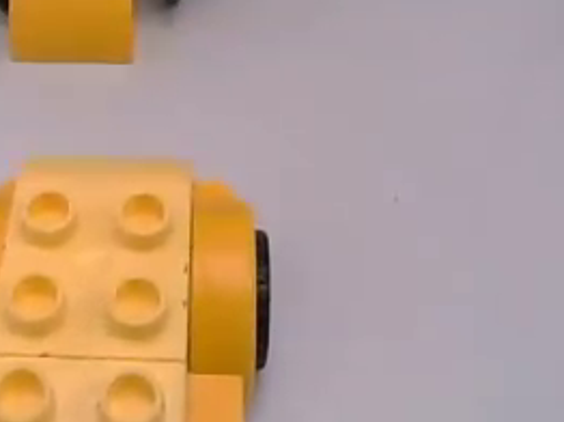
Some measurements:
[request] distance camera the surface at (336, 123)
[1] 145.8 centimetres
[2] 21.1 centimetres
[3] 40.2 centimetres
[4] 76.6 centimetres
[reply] [2] 21.1 centimetres
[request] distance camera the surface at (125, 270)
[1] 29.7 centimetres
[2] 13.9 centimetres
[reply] [2] 13.9 centimetres
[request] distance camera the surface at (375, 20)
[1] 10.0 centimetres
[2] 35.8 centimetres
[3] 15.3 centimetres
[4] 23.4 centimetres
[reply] [4] 23.4 centimetres
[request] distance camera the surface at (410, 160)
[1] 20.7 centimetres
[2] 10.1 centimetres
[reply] [1] 20.7 centimetres
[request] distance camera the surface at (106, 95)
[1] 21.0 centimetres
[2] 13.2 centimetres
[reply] [1] 21.0 centimetres
